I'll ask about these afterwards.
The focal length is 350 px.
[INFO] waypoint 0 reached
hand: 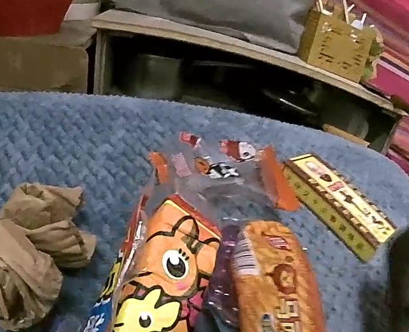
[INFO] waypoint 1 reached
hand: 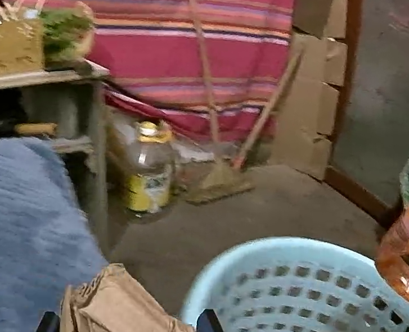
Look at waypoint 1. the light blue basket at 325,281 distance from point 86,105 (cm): 68.0
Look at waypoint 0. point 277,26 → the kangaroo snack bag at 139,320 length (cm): 77.8
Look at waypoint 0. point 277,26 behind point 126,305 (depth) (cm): 65.0
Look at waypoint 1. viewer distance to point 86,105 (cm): 80.1
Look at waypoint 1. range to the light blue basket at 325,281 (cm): 31.9
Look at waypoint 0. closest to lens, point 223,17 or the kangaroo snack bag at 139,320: kangaroo snack bag at 139,320
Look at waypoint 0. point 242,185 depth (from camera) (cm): 24.3
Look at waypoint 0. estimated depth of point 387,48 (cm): 111.3
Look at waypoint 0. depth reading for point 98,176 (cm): 26.0
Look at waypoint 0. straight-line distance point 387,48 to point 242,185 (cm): 119.3
